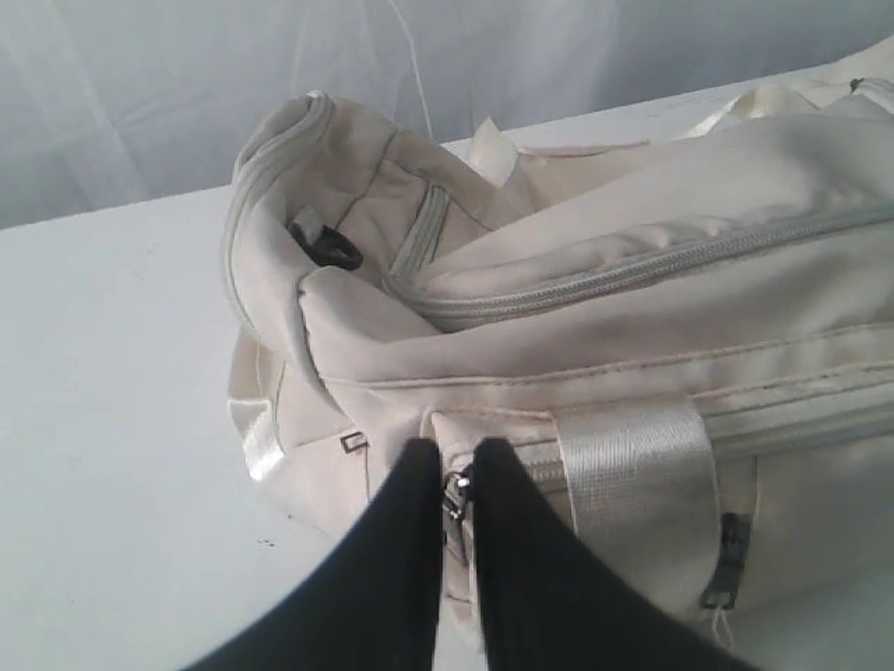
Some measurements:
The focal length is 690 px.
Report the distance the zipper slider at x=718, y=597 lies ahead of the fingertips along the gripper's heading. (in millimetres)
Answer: About 65 mm.
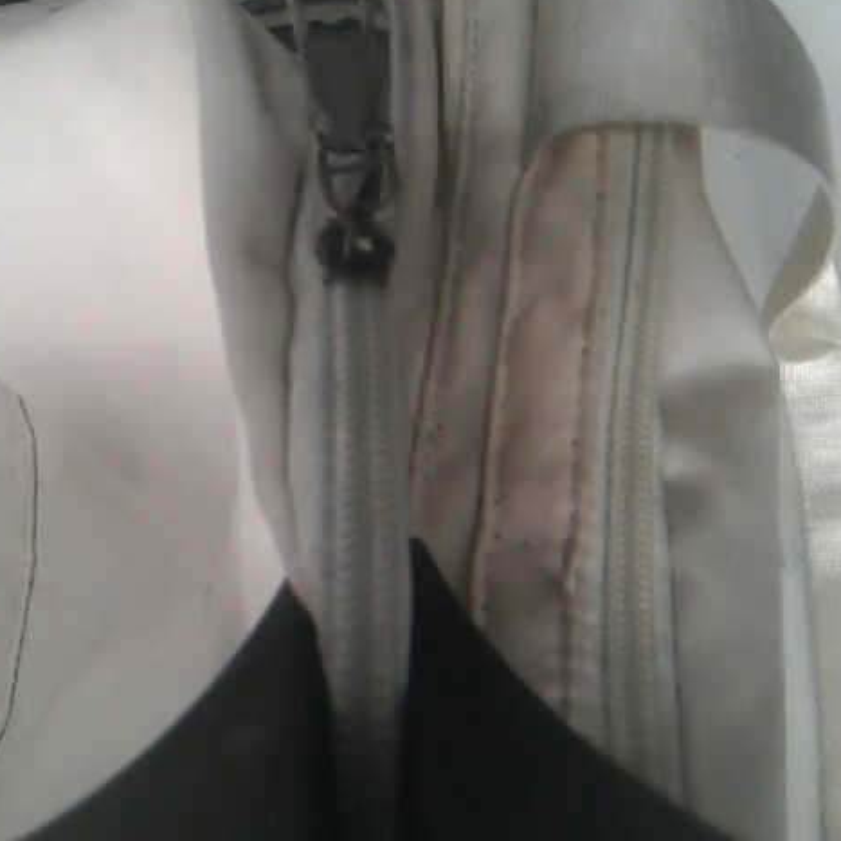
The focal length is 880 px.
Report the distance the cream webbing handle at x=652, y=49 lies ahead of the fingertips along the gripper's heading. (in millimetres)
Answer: About 59 mm.
